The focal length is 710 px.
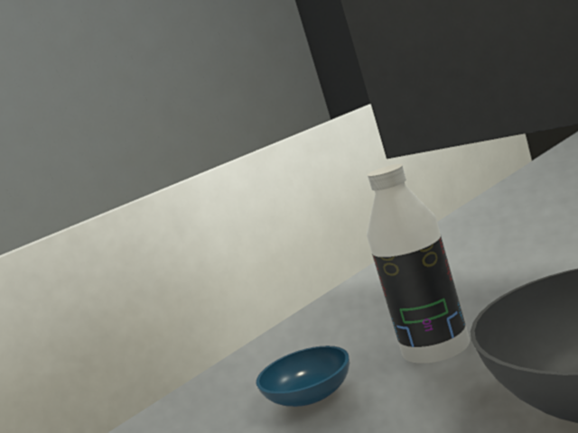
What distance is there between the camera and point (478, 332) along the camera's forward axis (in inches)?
19.48

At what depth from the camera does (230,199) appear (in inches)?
40.77

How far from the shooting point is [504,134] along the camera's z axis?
0.714 metres

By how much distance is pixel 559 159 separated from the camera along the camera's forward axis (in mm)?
1162

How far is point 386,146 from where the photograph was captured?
0.802 metres

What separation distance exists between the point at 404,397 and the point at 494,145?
1.060 m

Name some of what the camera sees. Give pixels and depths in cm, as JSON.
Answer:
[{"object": "bottle", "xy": [414, 271], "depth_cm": 58.4}, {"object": "bowl", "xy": [303, 375], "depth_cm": 63.7}]

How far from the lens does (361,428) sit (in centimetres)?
53.2

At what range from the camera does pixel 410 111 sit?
768 millimetres

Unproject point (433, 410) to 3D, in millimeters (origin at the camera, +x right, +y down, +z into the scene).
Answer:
(106, 143, 525)

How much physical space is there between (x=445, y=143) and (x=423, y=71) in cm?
7.9

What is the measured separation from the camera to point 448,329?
0.596 metres

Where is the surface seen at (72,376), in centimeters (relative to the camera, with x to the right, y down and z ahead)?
(-26.2, 19.4, 85.6)
